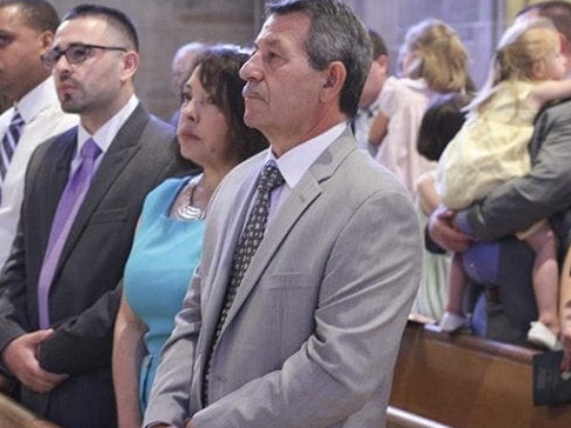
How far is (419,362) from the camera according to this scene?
18.9 feet

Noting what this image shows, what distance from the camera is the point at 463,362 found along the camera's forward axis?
214 inches

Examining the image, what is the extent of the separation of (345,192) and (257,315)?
0.98 ft

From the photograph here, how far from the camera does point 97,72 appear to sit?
14.7ft

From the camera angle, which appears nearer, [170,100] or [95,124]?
[95,124]

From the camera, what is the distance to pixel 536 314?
5.43 metres

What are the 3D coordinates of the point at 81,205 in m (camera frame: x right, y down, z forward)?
(-0.57, -0.02, 4.36)

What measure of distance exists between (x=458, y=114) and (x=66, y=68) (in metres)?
2.42

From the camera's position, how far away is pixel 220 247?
326 centimetres

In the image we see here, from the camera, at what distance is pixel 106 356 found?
4246 mm

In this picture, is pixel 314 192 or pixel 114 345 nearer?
pixel 314 192

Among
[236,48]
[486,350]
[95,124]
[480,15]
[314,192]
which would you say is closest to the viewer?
[314,192]

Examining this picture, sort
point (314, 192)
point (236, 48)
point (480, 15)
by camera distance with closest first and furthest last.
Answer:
1. point (314, 192)
2. point (236, 48)
3. point (480, 15)

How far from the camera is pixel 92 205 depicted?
4323 millimetres

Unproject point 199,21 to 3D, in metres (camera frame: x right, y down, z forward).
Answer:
(-0.67, -1.51, 12.24)

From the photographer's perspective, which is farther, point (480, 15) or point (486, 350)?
point (480, 15)

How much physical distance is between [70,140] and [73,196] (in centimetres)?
22

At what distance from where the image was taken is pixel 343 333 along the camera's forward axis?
2978 millimetres

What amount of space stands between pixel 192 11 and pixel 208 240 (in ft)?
29.8

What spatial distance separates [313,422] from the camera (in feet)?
9.82

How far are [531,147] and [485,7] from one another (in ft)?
12.9

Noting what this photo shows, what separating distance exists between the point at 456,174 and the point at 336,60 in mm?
2493

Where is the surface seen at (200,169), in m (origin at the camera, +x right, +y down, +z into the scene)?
(-0.23, -0.12, 4.24)
